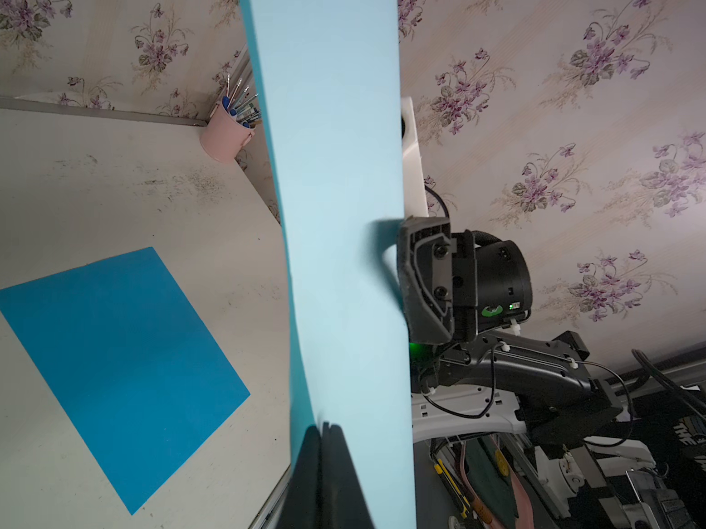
<question>Can u tell how long the dark blue sheet is
Tell me briefly.</question>
<answer>Estimated 29.9 cm.</answer>
<question>I'd like the distance from the camera to the dark blue sheet. Answer in a sentence.</question>
<answer>The dark blue sheet sits about 41.9 cm away.</answer>
